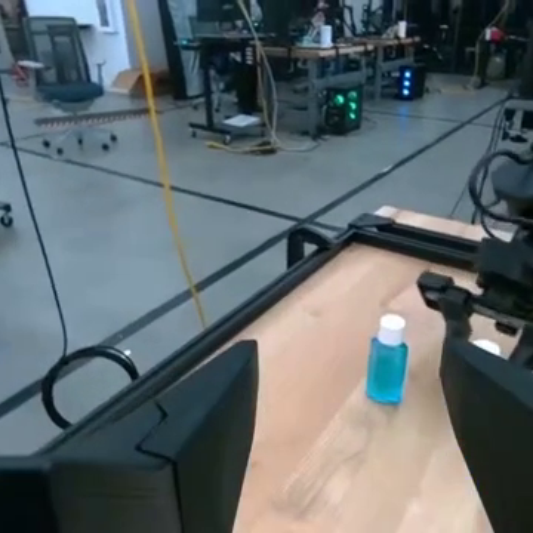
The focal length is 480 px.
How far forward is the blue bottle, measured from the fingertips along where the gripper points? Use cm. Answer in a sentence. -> Projected onto the approach axis, the distance from the fingertips to the blue bottle comes to 28.9 centimeters.
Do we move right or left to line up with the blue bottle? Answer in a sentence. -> The lateral correction needed for the blue bottle is to the right.
